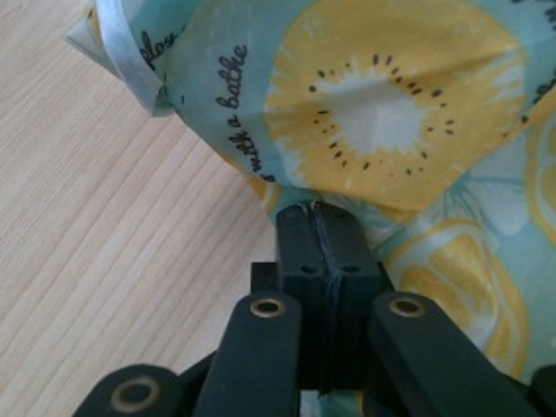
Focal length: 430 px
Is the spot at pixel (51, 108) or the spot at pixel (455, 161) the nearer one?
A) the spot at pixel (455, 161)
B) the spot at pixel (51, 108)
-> A) the spot at pixel (455, 161)
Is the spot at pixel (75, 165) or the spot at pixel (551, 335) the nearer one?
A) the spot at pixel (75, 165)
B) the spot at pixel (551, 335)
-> B) the spot at pixel (551, 335)
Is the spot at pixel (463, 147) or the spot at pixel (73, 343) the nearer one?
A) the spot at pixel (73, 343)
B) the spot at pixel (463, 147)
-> B) the spot at pixel (463, 147)
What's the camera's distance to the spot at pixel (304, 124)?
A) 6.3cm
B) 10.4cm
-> B) 10.4cm
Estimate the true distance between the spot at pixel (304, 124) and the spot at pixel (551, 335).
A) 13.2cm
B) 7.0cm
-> B) 7.0cm
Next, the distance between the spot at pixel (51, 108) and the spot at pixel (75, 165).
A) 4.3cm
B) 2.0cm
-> A) 4.3cm
